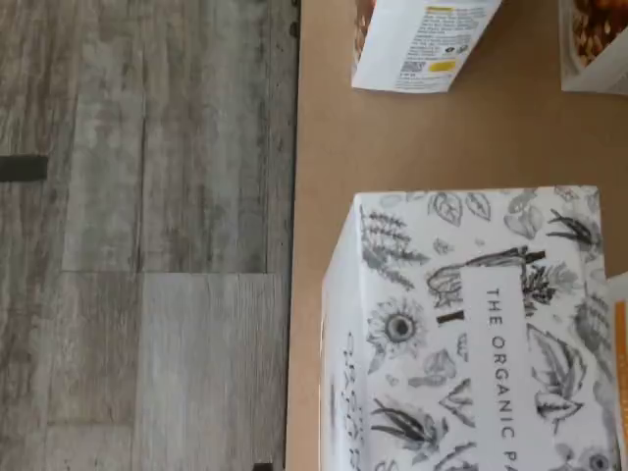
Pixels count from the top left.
Is the camera closer to the surface at (145, 279) than to the surface at (409, 357)? No
Camera-to-surface at (452, 384) range? The camera depth at the surface at (452, 384) is 14.0cm.
Estimate how far from the lens the surface at (163, 417) is. The distance from the camera to the surface at (163, 417) comes out to 38.1cm.
Can you tell how far the surface at (441, 122) is from the camera? The camera depth at the surface at (441, 122) is 35.3cm.
Is the surface at (213, 442) at a shallower depth than the surface at (556, 257)? No
